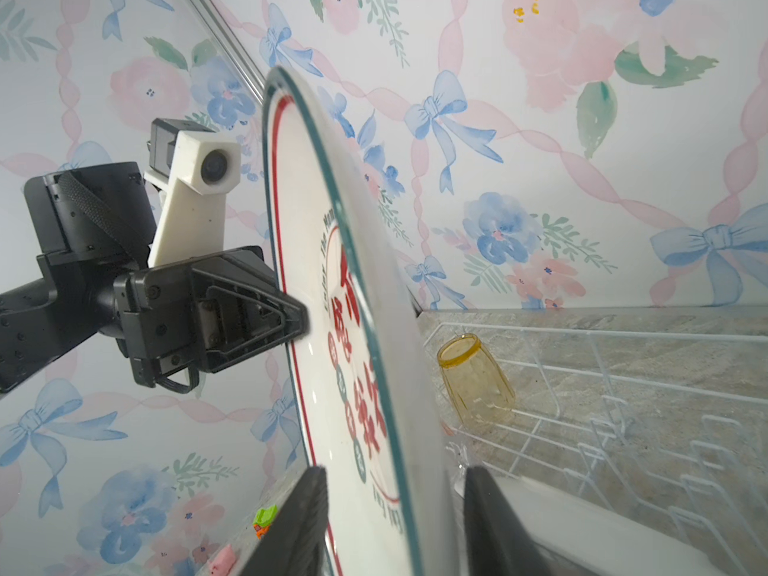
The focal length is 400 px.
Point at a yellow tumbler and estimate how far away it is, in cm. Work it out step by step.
Pixel: (474, 383)
Opposite edges: (448, 397), (502, 370)
Span in pixels = sqrt((502 - 448)^2 + (397 - 370)^2) = 60 px
Real span: about 7.7 cm
Depth = focal length * real span / span in pixels = 400 * 7.7 / 60 = 51.3 cm
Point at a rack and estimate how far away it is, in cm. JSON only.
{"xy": [748, 344], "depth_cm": 41.1}
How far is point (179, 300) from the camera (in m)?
0.236
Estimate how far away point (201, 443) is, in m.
0.788
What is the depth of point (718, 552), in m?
0.298
